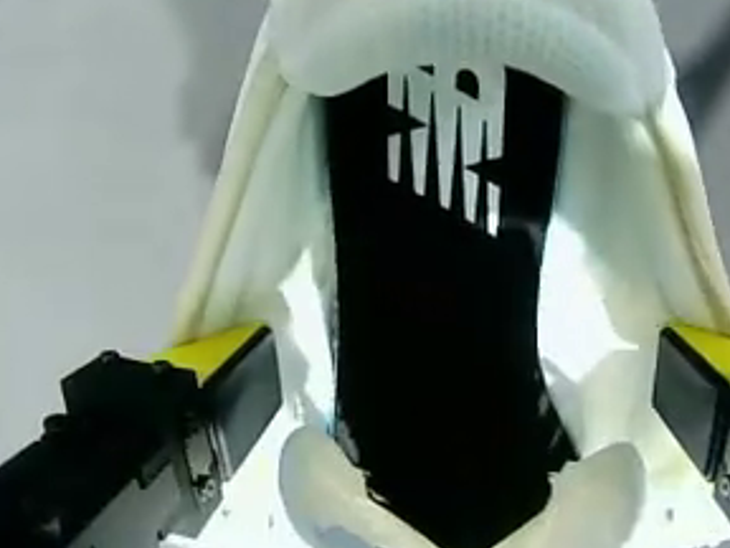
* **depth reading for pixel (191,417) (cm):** 8
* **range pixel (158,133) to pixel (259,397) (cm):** 11
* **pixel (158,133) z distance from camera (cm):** 17
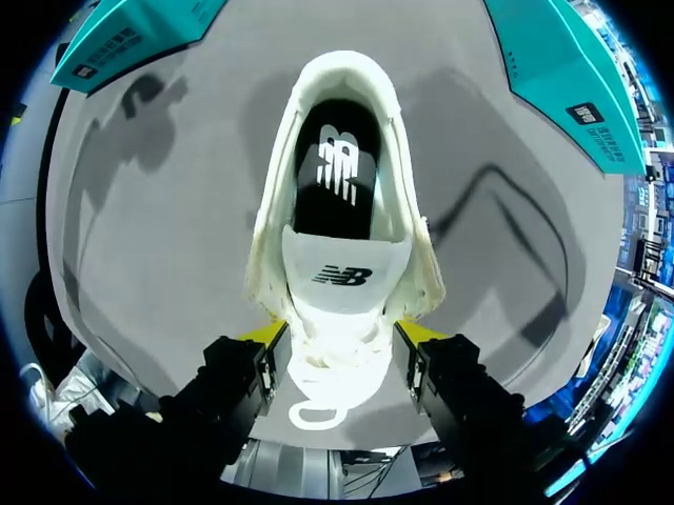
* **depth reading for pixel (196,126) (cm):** 18
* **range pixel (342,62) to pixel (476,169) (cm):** 19
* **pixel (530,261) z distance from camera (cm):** 22
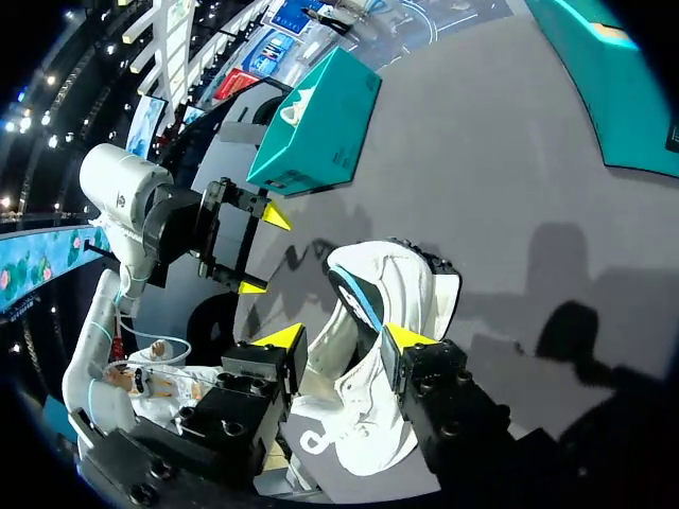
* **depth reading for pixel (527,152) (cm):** 17
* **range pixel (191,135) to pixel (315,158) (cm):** 261
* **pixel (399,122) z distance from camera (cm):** 35
